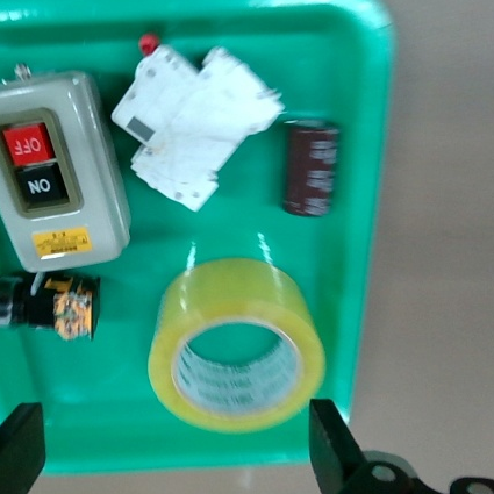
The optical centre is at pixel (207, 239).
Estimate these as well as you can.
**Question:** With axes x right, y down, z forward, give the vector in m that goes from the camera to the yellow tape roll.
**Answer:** (0.006, 0.110, 0.316)

